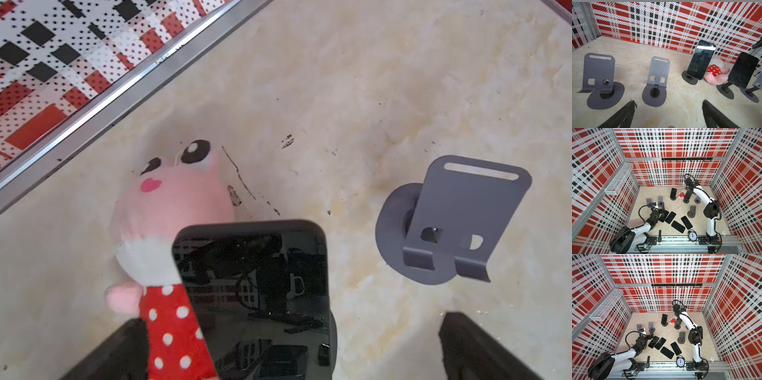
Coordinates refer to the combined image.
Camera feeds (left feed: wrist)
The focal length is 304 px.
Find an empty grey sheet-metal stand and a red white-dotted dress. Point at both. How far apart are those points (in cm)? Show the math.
Empty grey sheet-metal stand: at (453, 222), depth ≈ 20.6 cm
Red white-dotted dress: at (171, 350), depth ≈ 21.7 cm
Offset across the image ≈ 21.5 cm
Depth offset = 21.7 - 20.6 = 1.1 cm
Straight-line distance = √(offset across the image² + depth offset²) = √(21.5² + 1.1²) = 21.5 cm
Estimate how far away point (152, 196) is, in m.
0.222
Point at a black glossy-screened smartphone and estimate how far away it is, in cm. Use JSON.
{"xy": [260, 315], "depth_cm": 15.7}
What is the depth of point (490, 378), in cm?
7.2
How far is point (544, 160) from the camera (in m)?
0.285
